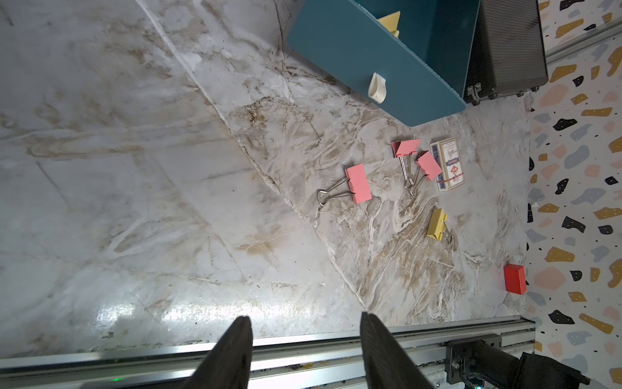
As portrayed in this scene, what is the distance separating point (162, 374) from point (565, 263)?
2.953 ft

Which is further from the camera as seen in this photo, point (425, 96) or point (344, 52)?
point (425, 96)

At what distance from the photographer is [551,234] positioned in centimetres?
60.8

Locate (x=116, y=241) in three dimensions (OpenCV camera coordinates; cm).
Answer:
(-17.5, 3.3, 20.0)

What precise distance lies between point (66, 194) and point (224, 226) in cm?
13.0

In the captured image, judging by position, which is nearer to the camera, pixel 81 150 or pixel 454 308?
pixel 81 150

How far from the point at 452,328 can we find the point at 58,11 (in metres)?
0.677

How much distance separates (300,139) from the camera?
288 mm

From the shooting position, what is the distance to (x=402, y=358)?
0.067 metres

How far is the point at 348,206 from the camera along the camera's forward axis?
1.055 feet

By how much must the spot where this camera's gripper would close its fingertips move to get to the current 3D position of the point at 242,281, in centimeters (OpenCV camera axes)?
(-7.4, 3.4, 15.5)

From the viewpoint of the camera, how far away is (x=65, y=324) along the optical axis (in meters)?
0.183

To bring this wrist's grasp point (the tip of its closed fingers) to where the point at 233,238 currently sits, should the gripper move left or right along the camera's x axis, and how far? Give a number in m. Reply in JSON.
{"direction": "left", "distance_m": 0.084}

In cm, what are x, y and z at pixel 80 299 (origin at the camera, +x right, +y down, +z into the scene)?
(-19.6, 7.8, 18.8)

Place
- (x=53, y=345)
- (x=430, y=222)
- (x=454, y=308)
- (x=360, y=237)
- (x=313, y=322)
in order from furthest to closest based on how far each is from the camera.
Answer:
1. (x=454, y=308)
2. (x=430, y=222)
3. (x=360, y=237)
4. (x=313, y=322)
5. (x=53, y=345)

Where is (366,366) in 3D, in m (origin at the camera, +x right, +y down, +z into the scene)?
(0.024, 0.061, 0.087)

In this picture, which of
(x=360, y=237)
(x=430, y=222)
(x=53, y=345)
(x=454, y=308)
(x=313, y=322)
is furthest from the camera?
(x=454, y=308)

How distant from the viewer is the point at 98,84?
0.197 meters

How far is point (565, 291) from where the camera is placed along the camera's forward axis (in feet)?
1.855

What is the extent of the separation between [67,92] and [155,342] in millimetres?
226

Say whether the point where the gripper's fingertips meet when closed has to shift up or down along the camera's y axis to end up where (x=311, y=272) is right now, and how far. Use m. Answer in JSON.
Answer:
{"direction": "down", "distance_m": 0.036}

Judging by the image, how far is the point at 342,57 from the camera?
203 mm

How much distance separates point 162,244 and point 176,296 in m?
0.051

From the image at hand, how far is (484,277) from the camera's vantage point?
0.491 metres

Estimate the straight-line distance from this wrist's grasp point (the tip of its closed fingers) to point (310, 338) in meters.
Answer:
0.226

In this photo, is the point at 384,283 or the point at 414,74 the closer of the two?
the point at 414,74

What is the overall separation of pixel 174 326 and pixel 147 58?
25.0 centimetres
